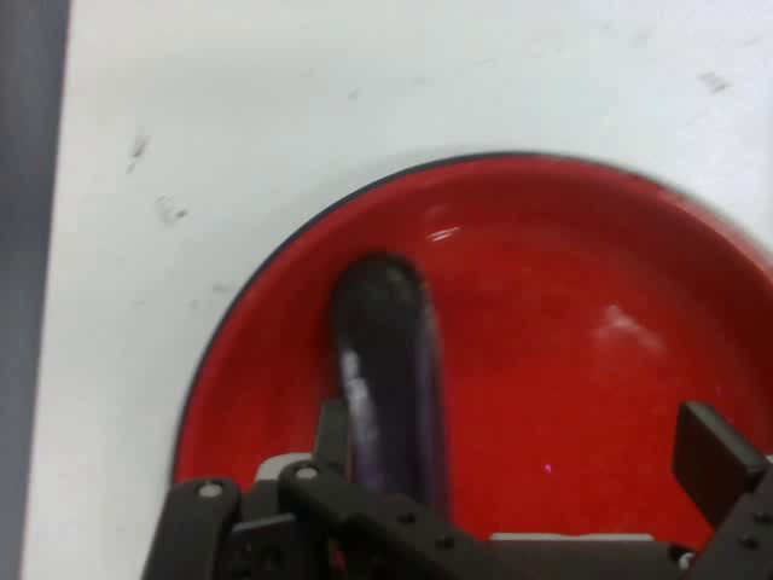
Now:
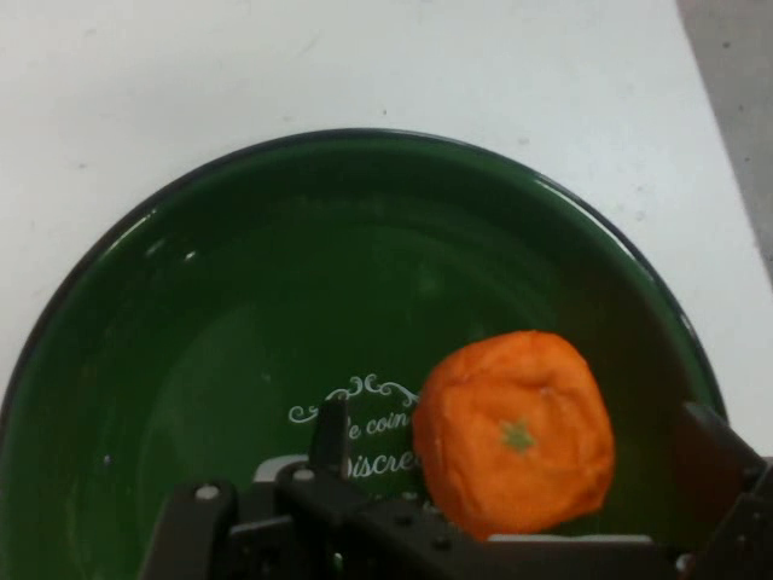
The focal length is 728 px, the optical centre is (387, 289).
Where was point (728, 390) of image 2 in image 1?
out of view
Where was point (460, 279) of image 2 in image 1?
out of view
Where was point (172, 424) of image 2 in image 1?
out of view
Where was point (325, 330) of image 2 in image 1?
out of view
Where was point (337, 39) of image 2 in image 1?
out of view
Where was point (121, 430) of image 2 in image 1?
out of view
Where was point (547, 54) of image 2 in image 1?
out of view
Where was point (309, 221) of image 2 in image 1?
out of view
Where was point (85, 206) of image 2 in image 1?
out of view
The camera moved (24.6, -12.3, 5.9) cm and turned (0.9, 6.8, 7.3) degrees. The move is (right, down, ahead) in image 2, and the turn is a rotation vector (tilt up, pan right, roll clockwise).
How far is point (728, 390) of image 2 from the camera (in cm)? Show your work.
In image 1: out of view, so can't triangulate
Estimated depth ≈ 24.7 cm
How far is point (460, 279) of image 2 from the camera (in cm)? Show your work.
In image 1: out of view, so can't triangulate
Estimated depth ≈ 25.7 cm
